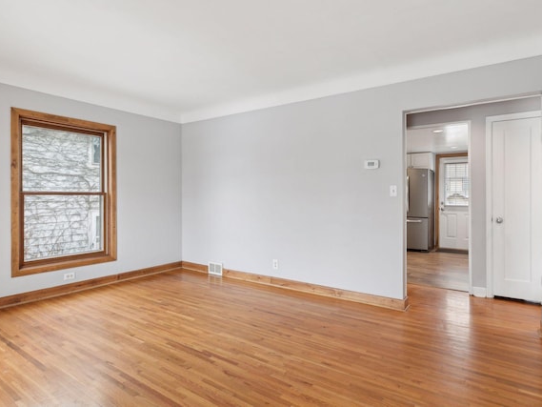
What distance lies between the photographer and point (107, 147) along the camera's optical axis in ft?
15.6

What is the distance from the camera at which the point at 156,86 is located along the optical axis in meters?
4.30

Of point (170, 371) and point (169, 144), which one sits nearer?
point (170, 371)

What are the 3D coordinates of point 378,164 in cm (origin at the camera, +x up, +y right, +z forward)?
(45, 124, 388)

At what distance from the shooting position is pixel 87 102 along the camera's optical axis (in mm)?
4440

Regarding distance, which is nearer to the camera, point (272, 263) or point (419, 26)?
point (419, 26)

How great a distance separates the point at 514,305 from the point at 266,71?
13.0 ft

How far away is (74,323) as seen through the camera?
10.6ft

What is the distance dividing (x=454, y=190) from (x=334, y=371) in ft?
25.1

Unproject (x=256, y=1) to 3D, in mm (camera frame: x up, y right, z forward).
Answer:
(1482, -107, 2425)

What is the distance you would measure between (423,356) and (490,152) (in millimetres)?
2885

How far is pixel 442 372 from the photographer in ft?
7.92

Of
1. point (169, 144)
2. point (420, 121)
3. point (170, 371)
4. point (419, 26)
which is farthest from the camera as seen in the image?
point (169, 144)

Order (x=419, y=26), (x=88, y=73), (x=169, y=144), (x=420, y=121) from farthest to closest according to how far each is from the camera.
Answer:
1. (x=169, y=144)
2. (x=420, y=121)
3. (x=88, y=73)
4. (x=419, y=26)

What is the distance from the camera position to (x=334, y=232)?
13.7 ft

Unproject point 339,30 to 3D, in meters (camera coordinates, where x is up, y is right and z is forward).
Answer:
(1.50, 0.59, 2.88)

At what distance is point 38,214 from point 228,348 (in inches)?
123

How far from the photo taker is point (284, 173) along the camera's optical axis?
15.2ft

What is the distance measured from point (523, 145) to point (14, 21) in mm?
5358

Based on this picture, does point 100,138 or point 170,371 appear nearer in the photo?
point 170,371

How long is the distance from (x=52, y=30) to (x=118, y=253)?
10.1ft

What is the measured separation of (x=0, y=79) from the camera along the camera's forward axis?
362 cm

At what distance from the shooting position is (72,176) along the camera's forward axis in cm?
446
